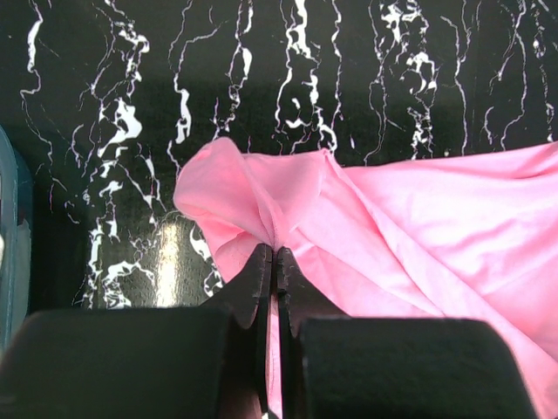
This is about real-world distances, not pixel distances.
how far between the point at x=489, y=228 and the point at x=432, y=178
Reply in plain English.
Roughly 3 inches in a straight line.

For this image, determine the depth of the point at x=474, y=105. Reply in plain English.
14 inches.

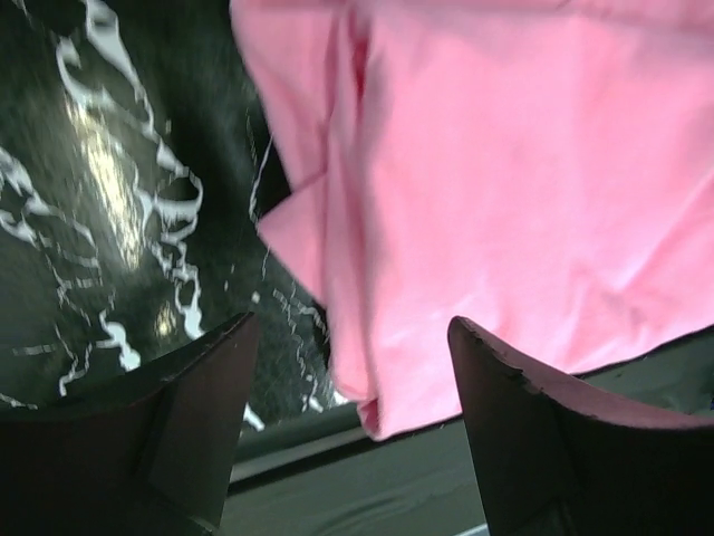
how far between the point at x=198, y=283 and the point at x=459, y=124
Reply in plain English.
Roughly 5 inches in a straight line.

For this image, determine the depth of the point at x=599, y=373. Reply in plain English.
12 inches.

